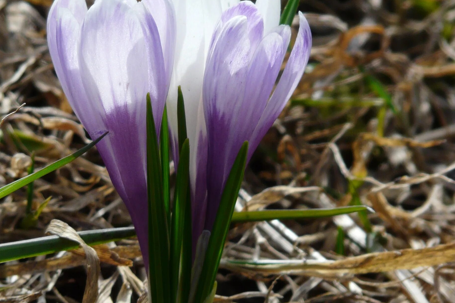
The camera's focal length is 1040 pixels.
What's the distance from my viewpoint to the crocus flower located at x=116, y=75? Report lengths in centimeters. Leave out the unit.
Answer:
17.6
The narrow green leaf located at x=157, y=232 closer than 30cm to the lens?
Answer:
Yes.
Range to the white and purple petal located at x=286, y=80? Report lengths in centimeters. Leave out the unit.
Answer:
18.2
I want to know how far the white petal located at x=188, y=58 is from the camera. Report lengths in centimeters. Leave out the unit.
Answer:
18.3
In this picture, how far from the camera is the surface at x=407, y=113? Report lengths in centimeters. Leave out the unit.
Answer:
28.1
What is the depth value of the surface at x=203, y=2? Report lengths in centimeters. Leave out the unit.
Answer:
18.4
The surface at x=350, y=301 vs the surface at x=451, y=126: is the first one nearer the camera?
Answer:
Yes.
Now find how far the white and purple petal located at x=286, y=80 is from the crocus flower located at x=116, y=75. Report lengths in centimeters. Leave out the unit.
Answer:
3.0
